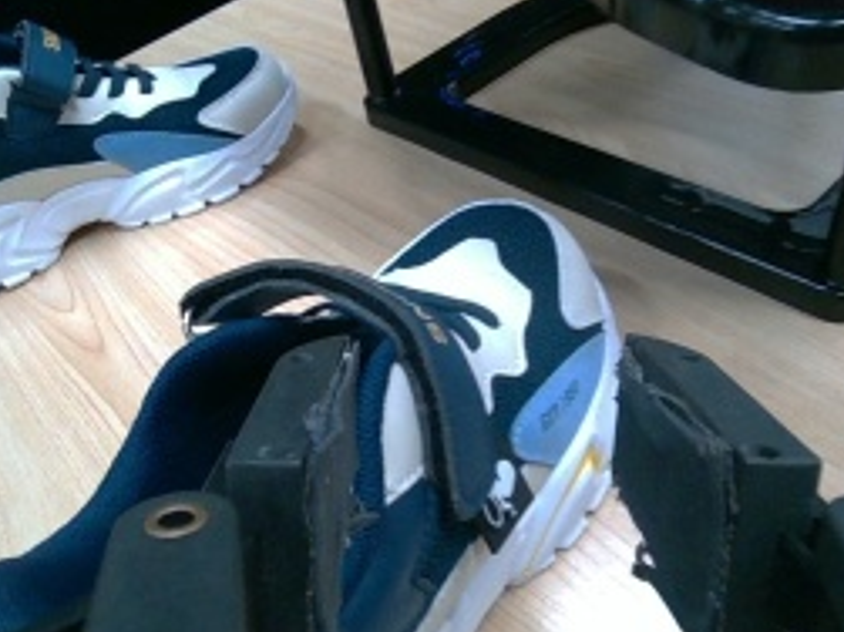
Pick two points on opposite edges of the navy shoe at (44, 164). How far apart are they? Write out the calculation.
Physical size: about 10.0 cm
Opposite edges: (17, 33), (62, 246)
Size in pixels = sqrt((62 - 17)^2 + (246 - 33)^2) = 218 px
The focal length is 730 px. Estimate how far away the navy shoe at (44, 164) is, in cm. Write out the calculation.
Distance = focal length * physical size / size in pixels = 730 * 10.0 / 218 = 33.5 cm
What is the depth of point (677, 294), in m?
0.268
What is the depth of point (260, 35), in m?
0.517
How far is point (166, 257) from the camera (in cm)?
35.2
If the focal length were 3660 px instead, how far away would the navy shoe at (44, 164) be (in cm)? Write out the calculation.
Distance = focal length * physical size / size in pixels = 3660 * 10.0 / 218 = 167.9 cm
